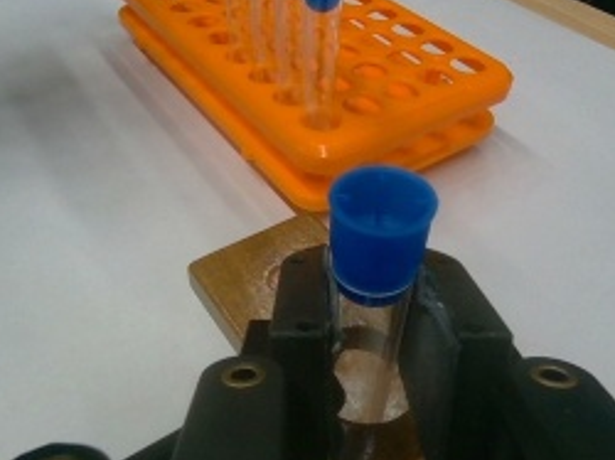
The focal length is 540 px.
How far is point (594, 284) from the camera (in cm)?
23.4
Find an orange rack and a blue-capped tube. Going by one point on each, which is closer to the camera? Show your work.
Orange rack: pixel (421, 84), depth ≈ 25.0 cm
Blue-capped tube: pixel (382, 198), depth ≈ 8.0 cm
Depths: 8.0 < 25.0
Answer: blue-capped tube
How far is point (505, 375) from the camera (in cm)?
7.2
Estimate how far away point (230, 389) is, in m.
0.07
